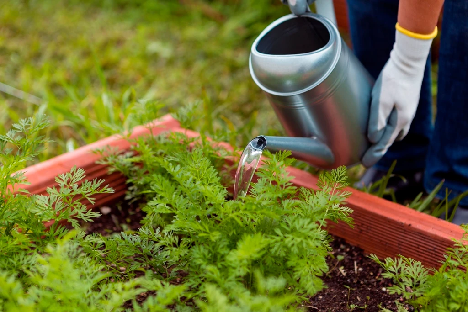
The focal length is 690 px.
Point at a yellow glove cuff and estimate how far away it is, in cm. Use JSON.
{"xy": [415, 34], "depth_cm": 97.7}
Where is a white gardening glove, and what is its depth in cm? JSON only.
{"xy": [396, 95], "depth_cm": 102.3}
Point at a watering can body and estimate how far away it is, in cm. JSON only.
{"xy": [313, 91], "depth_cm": 96.2}
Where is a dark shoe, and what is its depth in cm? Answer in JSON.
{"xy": [395, 182], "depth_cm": 123.0}
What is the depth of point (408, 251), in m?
0.99
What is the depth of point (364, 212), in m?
1.00
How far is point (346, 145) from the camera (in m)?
1.04
